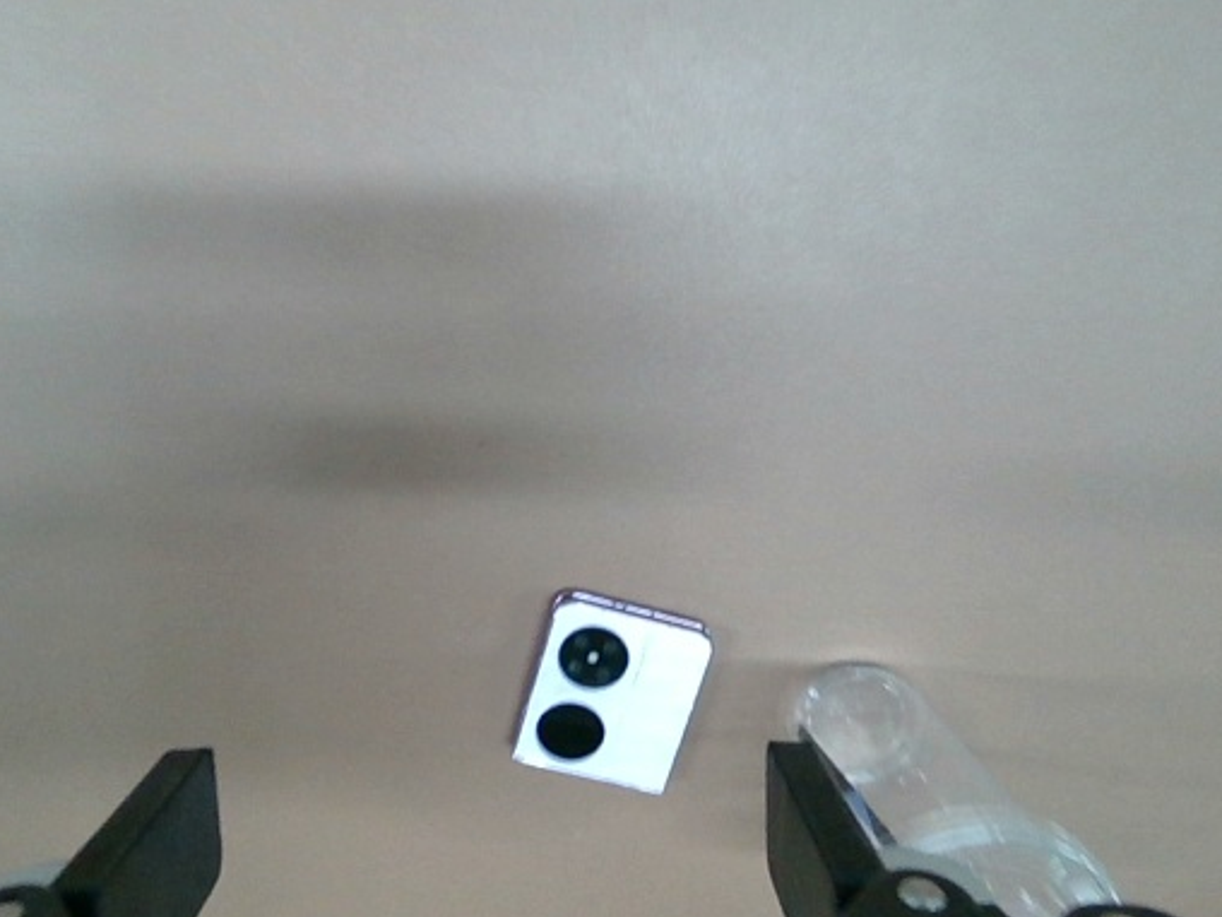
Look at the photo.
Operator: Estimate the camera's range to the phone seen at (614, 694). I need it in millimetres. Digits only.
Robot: 430
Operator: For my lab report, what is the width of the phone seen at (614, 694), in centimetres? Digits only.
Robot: 7.5
